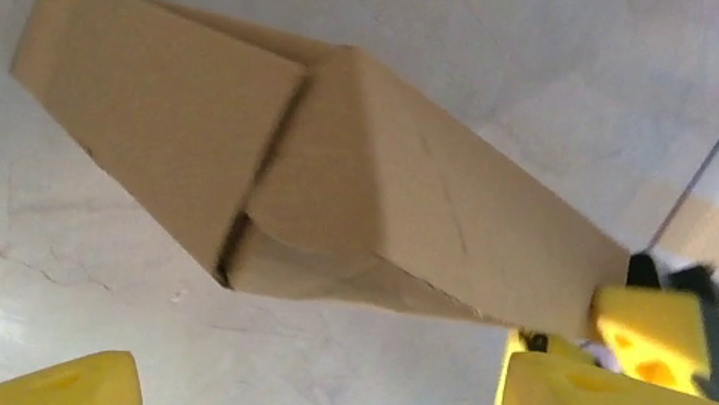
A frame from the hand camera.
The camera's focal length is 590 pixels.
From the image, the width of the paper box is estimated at 0.050 m.
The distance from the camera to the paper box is 0.099 m.
